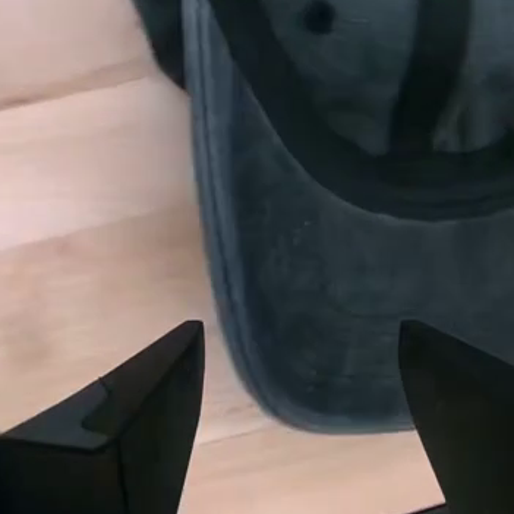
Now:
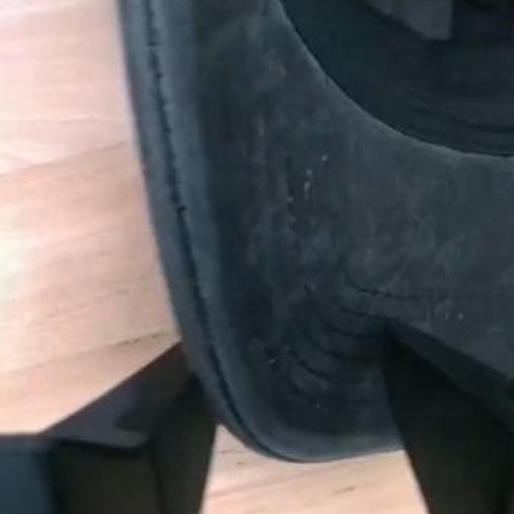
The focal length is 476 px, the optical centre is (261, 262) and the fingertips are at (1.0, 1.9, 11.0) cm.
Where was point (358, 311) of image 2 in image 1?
[334, 324]
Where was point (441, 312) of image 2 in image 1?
[393, 327]
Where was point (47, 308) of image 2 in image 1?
[138, 309]
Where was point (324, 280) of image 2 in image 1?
[311, 301]
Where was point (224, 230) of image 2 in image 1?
[246, 263]
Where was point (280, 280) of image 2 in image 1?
[281, 298]
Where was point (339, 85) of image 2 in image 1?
[317, 180]
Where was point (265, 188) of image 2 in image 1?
[271, 240]
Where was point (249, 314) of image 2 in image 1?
[263, 318]
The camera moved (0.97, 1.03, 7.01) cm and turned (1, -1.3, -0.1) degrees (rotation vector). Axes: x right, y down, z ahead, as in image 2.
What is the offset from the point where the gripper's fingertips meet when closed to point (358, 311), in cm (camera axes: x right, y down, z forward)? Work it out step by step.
In image 1: (334, 324)
Lens distortion: too large to triangulate
Estimated depth ≈ 11.0 cm
Right of the camera = (x − centre x) × depth / focal length = (358 − 261) × 11.0 / 476 = 2.2 cm
Down from the camera = (y − centre y) × depth / focal length = (311 − 262) × 11.0 / 476 = 1.1 cm
Offset = (right, down, depth) − fingertips = (2.2, 1.1, 11.0) − (1.0, 1.9, 11.0) = (1.2, -0.8, 0.0) cm
Between the fingers? yes
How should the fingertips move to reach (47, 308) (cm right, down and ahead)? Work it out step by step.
In image 1: (138, 309)
Lens distortion: small
Without the rotation = (138, 309) rotated by (-1, 1.3, 0.1) degrees = (149, 317)
Parallax in x = 149 − 47 = 102 px
Pixels from centre = 149 − 261 = -112 px
Depth = (focal length × move right − pixels from centre × move ahead) / parallax = (476 × 0.97 − (-112) × 7.01) / 102 = (461.72 − (-785.12)) / 102 = 1246.84 / 102 = 12.2 cm
Right of the camera = (x − centre x) × depth / focal length = (47 − 261) × 12.2 / 476 = -5.5 cm
Down from the camera = (y − centre y) × depth / focal length = (308 − 262) × 12.2 / 476 = 1.2 cm
Offset = (right, down, depth) − fingertips = (-5.5, 1.2, 12.2) − (1.0, 1.9, 11.0) = (-6.5, -0.7, 1.2) cm
Between the fingers? no
